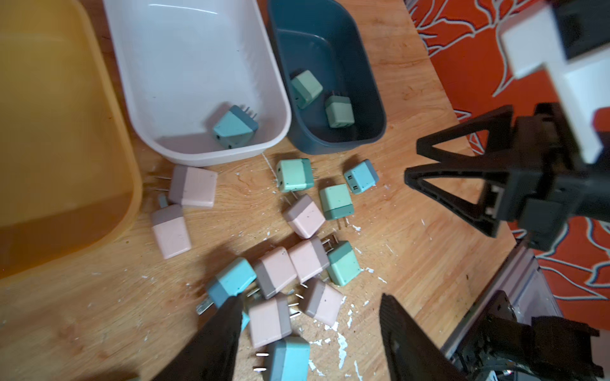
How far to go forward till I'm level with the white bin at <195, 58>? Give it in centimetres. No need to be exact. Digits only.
28

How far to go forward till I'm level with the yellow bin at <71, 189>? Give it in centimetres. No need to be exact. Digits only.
12

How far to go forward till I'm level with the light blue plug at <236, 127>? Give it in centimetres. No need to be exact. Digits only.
21

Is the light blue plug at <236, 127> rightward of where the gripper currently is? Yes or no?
no

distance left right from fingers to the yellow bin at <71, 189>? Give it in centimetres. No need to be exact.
left by 23

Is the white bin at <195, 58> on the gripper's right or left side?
left

